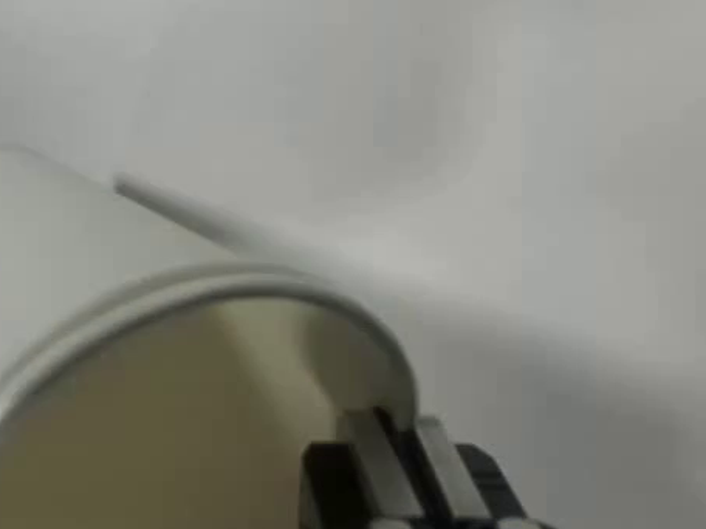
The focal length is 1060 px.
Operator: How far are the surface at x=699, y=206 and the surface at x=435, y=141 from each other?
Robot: around 1.7 in
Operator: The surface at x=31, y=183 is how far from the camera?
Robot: around 7.3 in
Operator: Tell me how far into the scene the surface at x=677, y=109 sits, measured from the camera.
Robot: around 7.2 in
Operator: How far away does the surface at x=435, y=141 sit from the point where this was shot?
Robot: around 7.6 in
